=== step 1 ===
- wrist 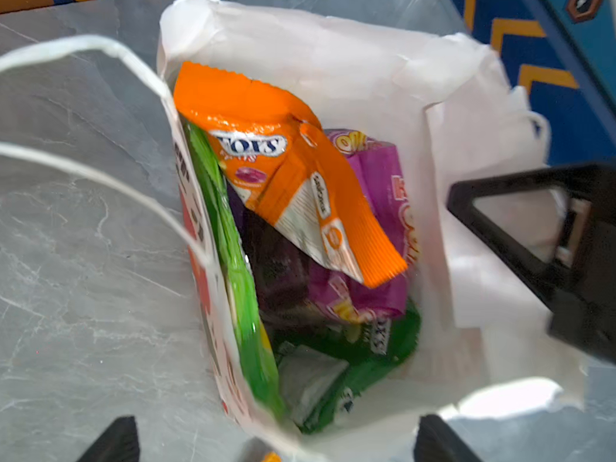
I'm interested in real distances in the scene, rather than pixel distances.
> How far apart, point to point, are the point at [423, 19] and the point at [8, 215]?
The estimated distance from the point at [8, 215] to the point at [423, 19] is 583 millimetres.
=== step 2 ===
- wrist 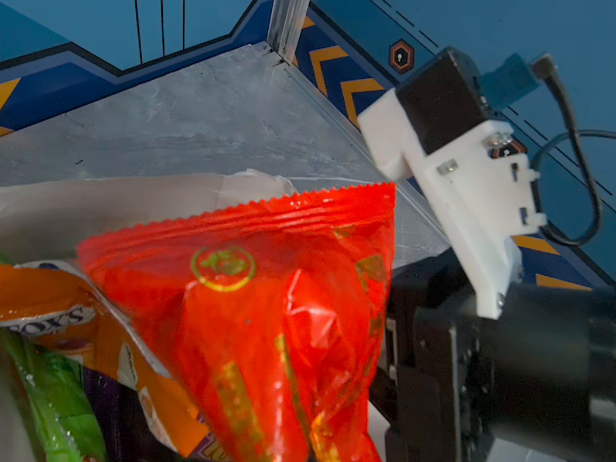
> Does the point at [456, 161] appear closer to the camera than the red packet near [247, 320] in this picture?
no
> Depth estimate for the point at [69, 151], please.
The point at [69, 151] lies at roughly 474 millimetres from the camera.
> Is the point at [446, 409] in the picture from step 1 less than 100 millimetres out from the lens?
no
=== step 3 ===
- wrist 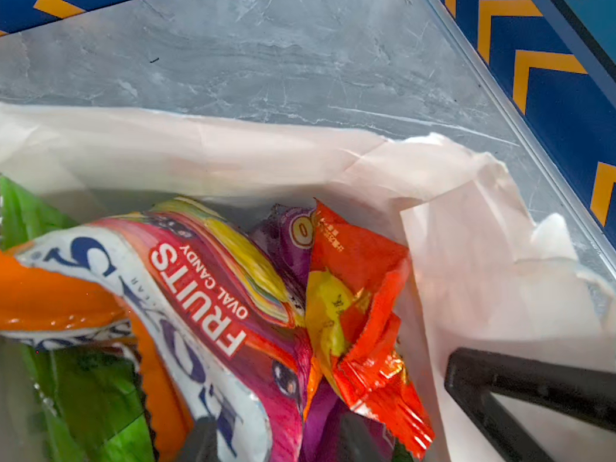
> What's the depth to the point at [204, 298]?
The image puts the point at [204, 298] at a depth of 139 millimetres.
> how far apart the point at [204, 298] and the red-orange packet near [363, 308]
The 3D distance between the point at [204, 298] and the red-orange packet near [363, 308] comes to 63 millimetres.
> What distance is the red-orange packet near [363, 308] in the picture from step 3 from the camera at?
Seen from the camera, the red-orange packet near [363, 308] in the picture from step 3 lies at a depth of 161 millimetres.
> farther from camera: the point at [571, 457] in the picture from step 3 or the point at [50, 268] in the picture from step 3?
Measured from the camera, the farther of the point at [571, 457] in the picture from step 3 and the point at [50, 268] in the picture from step 3 is the point at [571, 457] in the picture from step 3.
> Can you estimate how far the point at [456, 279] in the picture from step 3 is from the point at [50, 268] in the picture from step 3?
From the point at [50, 268] in the picture from step 3 to the point at [456, 279] in the picture from step 3 it is 131 millimetres.
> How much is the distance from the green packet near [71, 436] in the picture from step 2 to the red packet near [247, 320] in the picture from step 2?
distance from the green packet near [71, 436] in the picture from step 2 to the red packet near [247, 320] in the picture from step 2 is roughly 167 millimetres
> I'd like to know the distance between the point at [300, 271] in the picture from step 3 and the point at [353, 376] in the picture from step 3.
The vector from the point at [300, 271] in the picture from step 3 to the point at [353, 376] in the picture from step 3 has a length of 53 millimetres.
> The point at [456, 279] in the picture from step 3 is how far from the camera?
The camera is separated from the point at [456, 279] in the picture from step 3 by 149 millimetres.
